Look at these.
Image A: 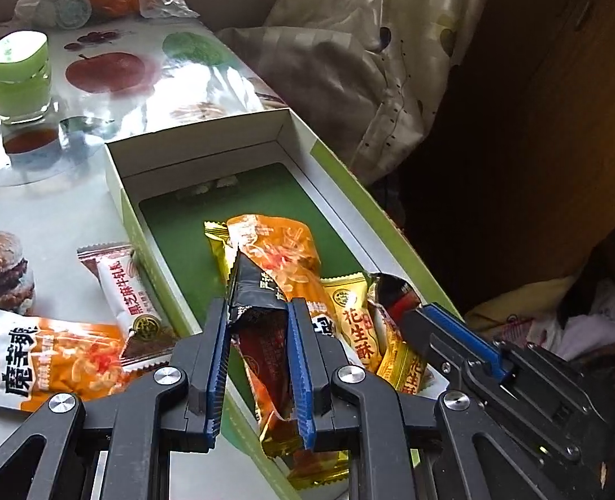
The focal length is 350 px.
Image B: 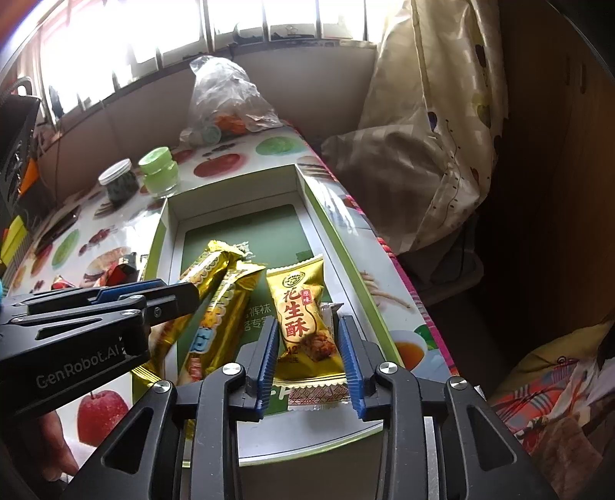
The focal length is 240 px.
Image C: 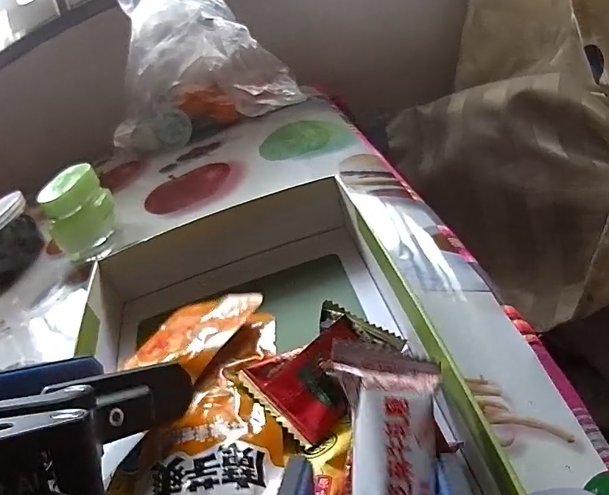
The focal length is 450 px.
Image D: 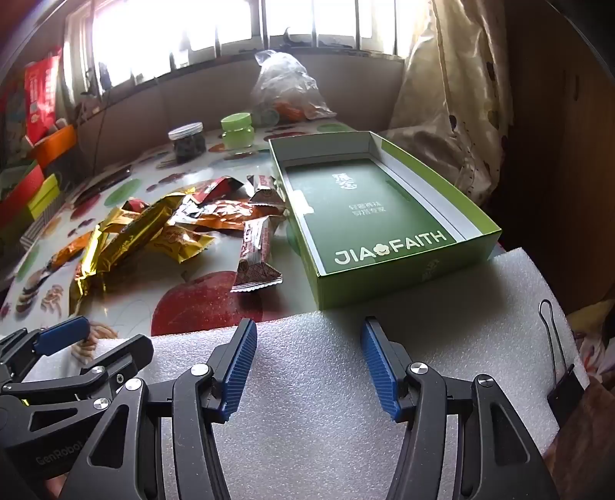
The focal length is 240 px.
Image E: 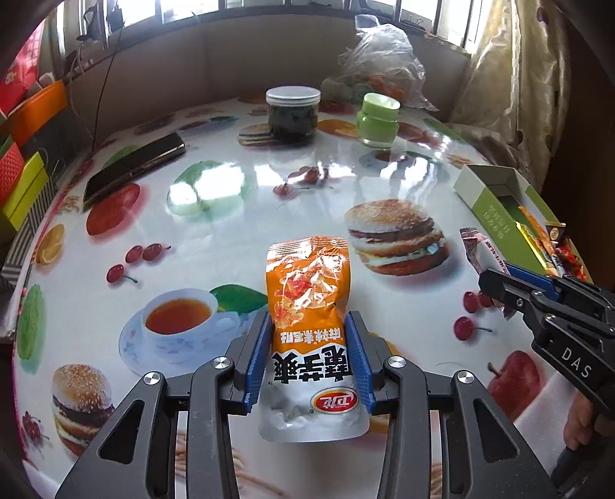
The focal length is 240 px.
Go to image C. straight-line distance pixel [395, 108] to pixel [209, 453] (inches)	24
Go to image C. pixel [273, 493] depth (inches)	5
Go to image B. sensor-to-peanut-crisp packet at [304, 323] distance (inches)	4
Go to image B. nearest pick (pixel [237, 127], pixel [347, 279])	pixel [347, 279]
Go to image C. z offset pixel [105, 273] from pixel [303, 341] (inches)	2
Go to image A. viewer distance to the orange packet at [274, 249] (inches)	8
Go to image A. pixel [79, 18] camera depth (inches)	11
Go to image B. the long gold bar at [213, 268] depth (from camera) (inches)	7
